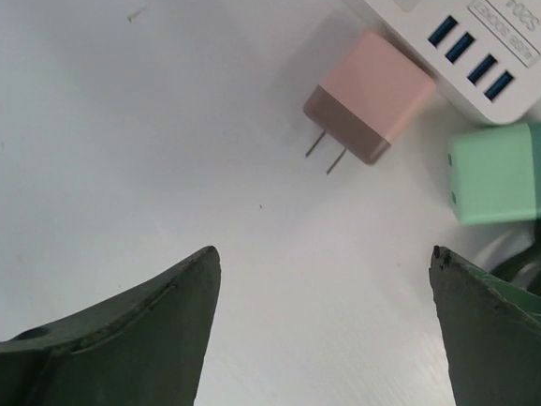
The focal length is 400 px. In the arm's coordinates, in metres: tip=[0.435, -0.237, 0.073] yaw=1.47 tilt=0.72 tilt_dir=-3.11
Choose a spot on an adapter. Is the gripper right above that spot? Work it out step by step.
Adapter: pixel (493, 36)
Spot straight below the gripper: (339, 220)
Offset right in the picture ≈ 0.063 m
Offset up in the picture ≈ 0.082 m
Picture right, in the arm's axes = (cos(yaw), sin(yaw)) = (cos(1.47), sin(1.47)) = (0.101, 0.995)
Picture up, in the arm's axes = (-sin(yaw), cos(yaw)) = (-0.995, 0.101)
Move = offset right × picture right + offset up × picture up = 0.063 × (0.101, 0.995) + 0.082 × (-0.995, 0.101) = (-0.075, 0.071) m
New position = tip + move = (0.435, -0.237) + (-0.075, 0.071) = (0.360, -0.166) m
Length of the move = √((-0.075)² + 0.071²) = 0.103 m
Lined up (within 0.02 m)? 0.103 ≥ 0.02, so no
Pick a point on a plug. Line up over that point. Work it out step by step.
Plug: pixel (506, 161)
Spot straight below the gripper: (339, 220)
Offset right in the picture ≈ 0.073 m
Offset up in the picture ≈ 0.033 m
Picture right, in the arm's axes = (cos(yaw), sin(yaw)) = (cos(1.47), sin(1.47)) = (0.101, 0.995)
Picture up, in the arm's axes = (-sin(yaw), cos(yaw)) = (-0.995, 0.101)
Move = offset right × picture right + offset up × picture up = 0.073 × (0.101, 0.995) + 0.033 × (-0.995, 0.101) = (-0.025, 0.076) m
New position = tip + move = (0.435, -0.237) + (-0.025, 0.076) = (0.410, -0.161) m
Length of the move = √((-0.025)² + 0.076²) = 0.080 m
Lined up to begin with (within 0.02 m)? 0.080 ≥ 0.02, so no
